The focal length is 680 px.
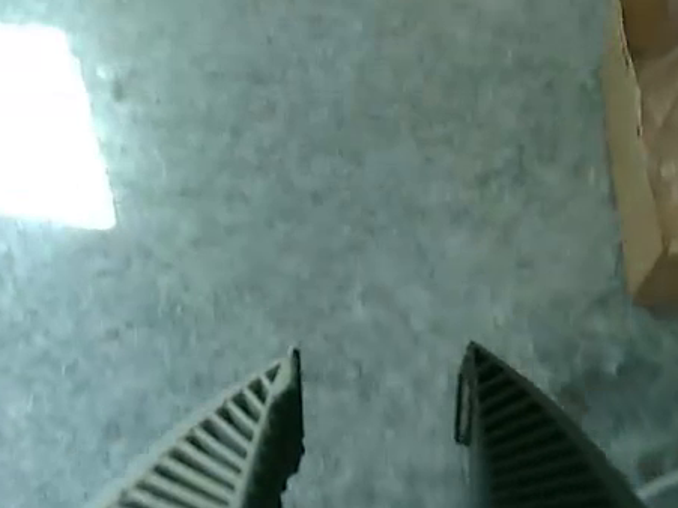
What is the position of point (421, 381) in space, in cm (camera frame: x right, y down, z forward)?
(3.6, 5.5, 29.2)

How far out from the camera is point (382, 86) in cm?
37.9

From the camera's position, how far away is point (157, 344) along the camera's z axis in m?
0.316

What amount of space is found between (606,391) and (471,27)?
22.6 cm

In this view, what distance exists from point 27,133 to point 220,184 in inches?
4.86

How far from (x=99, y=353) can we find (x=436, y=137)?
0.199m

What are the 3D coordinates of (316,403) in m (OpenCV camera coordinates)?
(-0.010, 0.065, 0.293)

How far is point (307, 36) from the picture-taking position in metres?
0.403

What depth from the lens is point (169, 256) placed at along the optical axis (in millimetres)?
341

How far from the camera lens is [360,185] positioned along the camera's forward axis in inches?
13.63

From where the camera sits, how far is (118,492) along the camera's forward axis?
3.67 inches

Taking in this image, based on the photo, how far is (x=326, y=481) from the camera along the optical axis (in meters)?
0.277

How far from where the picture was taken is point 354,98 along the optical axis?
0.376 meters

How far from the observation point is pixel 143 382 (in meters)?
0.307

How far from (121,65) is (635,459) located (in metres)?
0.347

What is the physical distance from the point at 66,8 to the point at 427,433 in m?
0.356

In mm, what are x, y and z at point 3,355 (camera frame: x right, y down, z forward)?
(-159, 48, 329)

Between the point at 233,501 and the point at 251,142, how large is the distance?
11.66 inches

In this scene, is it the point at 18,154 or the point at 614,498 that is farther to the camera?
the point at 18,154

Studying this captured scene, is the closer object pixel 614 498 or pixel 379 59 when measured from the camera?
pixel 614 498

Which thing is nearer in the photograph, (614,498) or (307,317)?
(614,498)
